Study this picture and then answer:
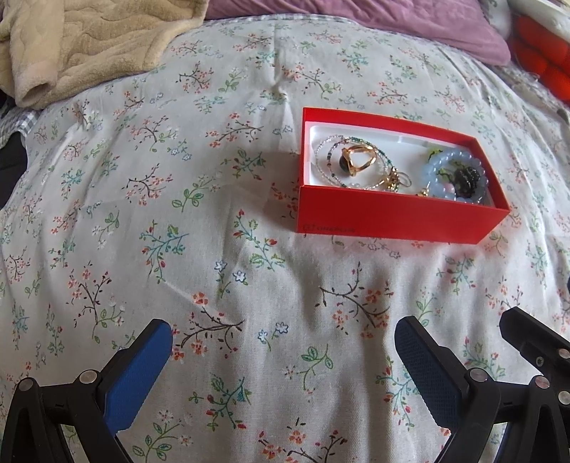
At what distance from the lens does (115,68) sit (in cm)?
30.7

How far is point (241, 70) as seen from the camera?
1.016 feet

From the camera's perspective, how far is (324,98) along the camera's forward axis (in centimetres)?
29.5

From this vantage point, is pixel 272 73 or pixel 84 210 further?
pixel 272 73

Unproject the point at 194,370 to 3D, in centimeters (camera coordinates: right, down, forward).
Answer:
(-6.2, 9.0, 15.6)

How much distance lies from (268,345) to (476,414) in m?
0.141

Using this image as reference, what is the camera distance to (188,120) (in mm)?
271

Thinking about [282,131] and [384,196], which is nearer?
[384,196]

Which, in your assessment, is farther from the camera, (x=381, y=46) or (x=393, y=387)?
(x=381, y=46)

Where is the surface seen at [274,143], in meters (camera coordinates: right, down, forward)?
(-0.011, -0.098, 0.255)

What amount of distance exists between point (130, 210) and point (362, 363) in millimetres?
238

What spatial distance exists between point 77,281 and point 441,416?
0.911 ft

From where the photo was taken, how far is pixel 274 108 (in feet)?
0.911

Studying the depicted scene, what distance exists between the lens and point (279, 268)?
0.639 feet

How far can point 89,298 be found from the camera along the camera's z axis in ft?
0.578

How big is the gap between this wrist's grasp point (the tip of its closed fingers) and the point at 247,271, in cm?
6.6

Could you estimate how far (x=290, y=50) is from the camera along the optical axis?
308 mm

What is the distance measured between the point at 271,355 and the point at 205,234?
0.106 m

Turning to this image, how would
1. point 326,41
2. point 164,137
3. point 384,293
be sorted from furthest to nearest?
point 326,41 → point 164,137 → point 384,293

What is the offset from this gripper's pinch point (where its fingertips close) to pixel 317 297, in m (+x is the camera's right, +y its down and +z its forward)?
(0.024, 0.007, 0.054)

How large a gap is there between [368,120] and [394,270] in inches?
5.23

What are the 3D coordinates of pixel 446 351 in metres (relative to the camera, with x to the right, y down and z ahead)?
(0.060, 0.042, 0.077)

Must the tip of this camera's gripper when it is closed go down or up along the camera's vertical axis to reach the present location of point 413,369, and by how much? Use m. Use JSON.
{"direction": "down", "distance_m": 0.018}

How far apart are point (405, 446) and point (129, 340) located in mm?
215

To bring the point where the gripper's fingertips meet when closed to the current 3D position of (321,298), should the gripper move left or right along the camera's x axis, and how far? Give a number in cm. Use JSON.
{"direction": "right", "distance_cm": 2.6}

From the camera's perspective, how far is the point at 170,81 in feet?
1.032

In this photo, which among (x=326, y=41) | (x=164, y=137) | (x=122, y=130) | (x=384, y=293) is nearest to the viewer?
(x=384, y=293)
